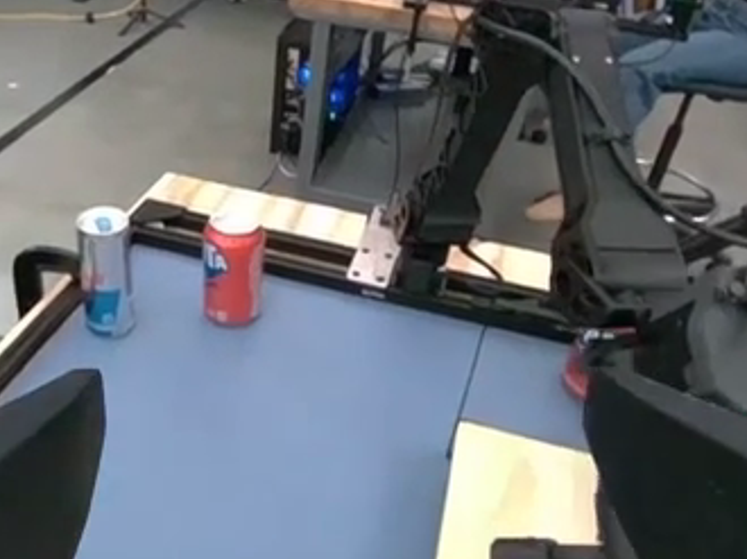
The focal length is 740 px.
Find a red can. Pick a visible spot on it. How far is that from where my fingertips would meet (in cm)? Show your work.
Where the fingertips would meet: pixel (346, 402), depth ≈ 11.0 cm
Red can: pixel (234, 252), depth ≈ 77.7 cm
Ahead = object depth − fingertip depth = 77.7 − 11.0 = 66.7 cm
Right of the fingertips ≈ -5.7 cm
Down from the fingertips ≈ -4.2 cm
Total distance = √(ahead² + right² + down²) = √(66.7² + (-5.7)² + (-4.2)²) = 67.1 cm
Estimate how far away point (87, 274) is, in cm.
76.9
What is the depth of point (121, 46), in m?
4.095
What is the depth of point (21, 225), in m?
2.556
